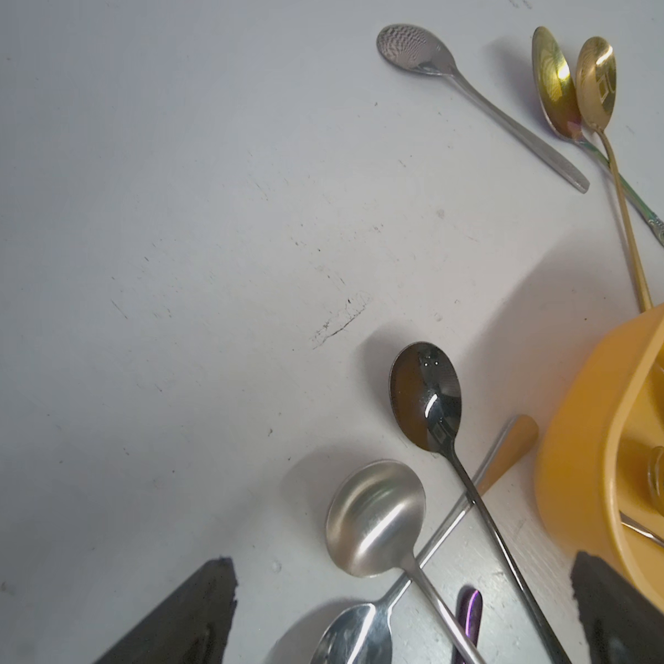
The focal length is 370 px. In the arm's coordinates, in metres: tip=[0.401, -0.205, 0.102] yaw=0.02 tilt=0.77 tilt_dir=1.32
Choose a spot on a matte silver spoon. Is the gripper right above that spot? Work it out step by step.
Matte silver spoon: pixel (373, 517)
Where the gripper would land: (344, 526)
Offset right in the image ≈ 0.013 m
Offset up in the image ≈ 0.004 m
Image right, in the arm's axes = (cos(yaw), sin(yaw)) = (cos(0.02), sin(0.02)) = (1.000, 0.020)
Image up, in the arm's axes = (-sin(yaw), cos(yaw)) = (-0.020, 1.000)
Move = offset right × image right + offset up × image up = 0.013 × (1.000, 0.020) + 0.004 × (-0.020, 1.000) = (0.013, 0.004) m
New position = tip + move = (0.401, -0.205) + (0.013, 0.004) = (0.414, -0.201) m
Length of the move = √(0.013² + 0.004²) = 0.014 m
Lined up (within 0.02 m)? 0.014 < 0.02, so yes
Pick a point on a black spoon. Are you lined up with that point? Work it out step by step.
Black spoon: pixel (426, 397)
Where the gripper would land: (344, 526)
Offset right in the image ≈ 0.039 m
Offset up in the image ≈ 0.054 m
Image right, in the arm's axes = (cos(yaw), sin(yaw)) = (cos(0.02), sin(0.02)) = (1.000, 0.020)
Image up, in the arm's axes = (-sin(yaw), cos(yaw)) = (-0.020, 1.000)
Move = offset right × image right + offset up × image up = 0.039 × (1.000, 0.020) + 0.054 × (-0.020, 1.000) = (0.038, 0.055) m
New position = tip + move = (0.401, -0.205) + (0.038, 0.055) = (0.439, -0.150) m
Length of the move = √(0.038² + 0.055²) = 0.067 m
Lined up (within 0.02 m)? 0.067 ≥ 0.02, so no
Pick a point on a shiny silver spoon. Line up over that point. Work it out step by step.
Shiny silver spoon: pixel (356, 632)
Where the gripper would land: (344, 526)
Offset right in the image ≈ 0.008 m
Offset up in the image ≈ -0.042 m
Image right, in the arm's axes = (cos(yaw), sin(yaw)) = (cos(0.02), sin(0.02)) = (1.000, 0.020)
Image up, in the arm's axes = (-sin(yaw), cos(yaw)) = (-0.020, 1.000)
Move = offset right × image right + offset up × image up = 0.008 × (1.000, 0.020) + (-0.042) × (-0.020, 1.000) = (0.009, -0.042) m
New position = tip + move = (0.401, -0.205) + (0.009, -0.042) = (0.410, -0.247) m
Length of the move = √(0.009² + (-0.042)²) = 0.043 m
Lined up to begin with (within 0.02 m)? 0.043 ≥ 0.02, so no
